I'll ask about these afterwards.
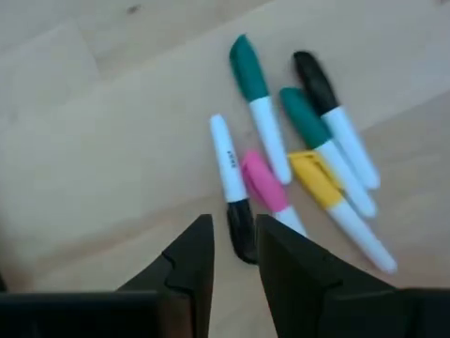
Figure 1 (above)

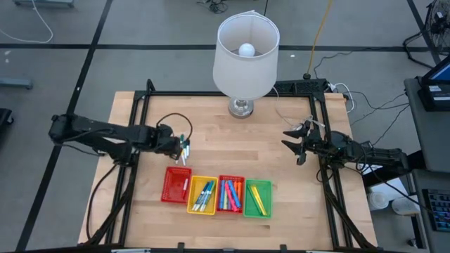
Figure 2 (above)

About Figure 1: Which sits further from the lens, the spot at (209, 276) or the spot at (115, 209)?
the spot at (115, 209)
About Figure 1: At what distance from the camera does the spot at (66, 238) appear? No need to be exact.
20 centimeters
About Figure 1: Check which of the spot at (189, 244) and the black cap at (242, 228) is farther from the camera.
the black cap at (242, 228)
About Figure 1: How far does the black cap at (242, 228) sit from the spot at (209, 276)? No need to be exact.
11 centimeters
